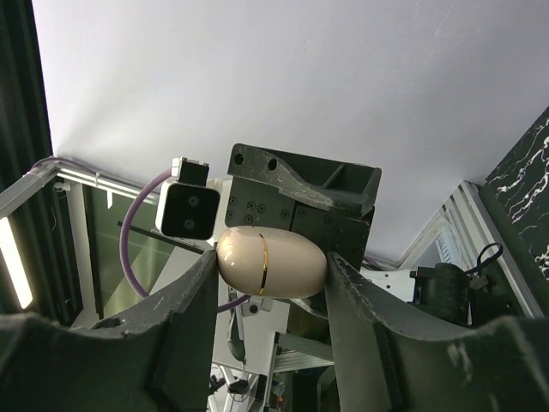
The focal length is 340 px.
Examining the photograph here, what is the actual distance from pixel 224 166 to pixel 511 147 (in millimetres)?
592

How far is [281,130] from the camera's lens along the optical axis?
70.1cm

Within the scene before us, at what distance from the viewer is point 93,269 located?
12.567ft

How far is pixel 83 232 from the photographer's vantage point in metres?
3.301

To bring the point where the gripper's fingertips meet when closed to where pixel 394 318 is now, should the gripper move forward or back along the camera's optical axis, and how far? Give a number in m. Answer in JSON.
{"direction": "back", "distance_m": 0.078}

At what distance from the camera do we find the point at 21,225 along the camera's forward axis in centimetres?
271.1

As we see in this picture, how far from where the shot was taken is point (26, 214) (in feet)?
8.891

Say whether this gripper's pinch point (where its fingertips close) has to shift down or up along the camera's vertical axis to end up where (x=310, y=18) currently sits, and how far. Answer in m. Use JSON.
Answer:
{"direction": "up", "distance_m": 0.340}

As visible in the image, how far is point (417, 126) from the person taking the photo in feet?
2.128

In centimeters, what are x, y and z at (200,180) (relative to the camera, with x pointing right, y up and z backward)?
(-6.0, 2.2, -25.8)

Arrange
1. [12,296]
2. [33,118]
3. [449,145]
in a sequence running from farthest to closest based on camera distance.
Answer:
[12,296] → [33,118] → [449,145]

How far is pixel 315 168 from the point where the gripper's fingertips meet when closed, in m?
0.086

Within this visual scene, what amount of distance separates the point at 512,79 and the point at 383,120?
0.715ft

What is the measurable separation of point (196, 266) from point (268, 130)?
61.6cm

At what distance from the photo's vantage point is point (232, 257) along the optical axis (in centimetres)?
13.5

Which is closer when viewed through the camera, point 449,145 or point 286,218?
point 286,218

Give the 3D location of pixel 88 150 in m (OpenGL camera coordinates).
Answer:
(-0.461, 0.144, -0.813)

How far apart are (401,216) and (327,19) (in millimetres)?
463

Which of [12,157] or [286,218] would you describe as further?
[12,157]

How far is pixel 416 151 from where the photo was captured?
682mm

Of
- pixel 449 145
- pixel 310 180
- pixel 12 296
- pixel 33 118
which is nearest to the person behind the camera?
pixel 310 180

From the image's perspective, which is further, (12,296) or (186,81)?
(12,296)

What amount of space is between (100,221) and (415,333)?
378.3 cm

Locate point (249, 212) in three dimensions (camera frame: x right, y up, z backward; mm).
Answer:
(-20, -2, -235)

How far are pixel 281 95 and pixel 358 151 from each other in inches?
7.77

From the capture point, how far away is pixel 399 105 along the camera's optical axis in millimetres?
629

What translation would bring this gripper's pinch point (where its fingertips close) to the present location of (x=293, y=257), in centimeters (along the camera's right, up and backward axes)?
(0.8, 0.0, 1.2)
